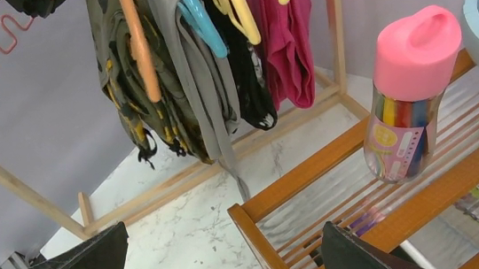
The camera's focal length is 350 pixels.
my fingertips and the pink-capped pen jar at 411,88, less than 6 cm apart?
No.

How far must I push the gripper forward so the fingertips line up with the trousers at 136,105 (cm)?
About 29.3 cm.

how far sideways is the trousers at 136,105 from the tool tip
(Unit: cm)
Left 11.5 cm.

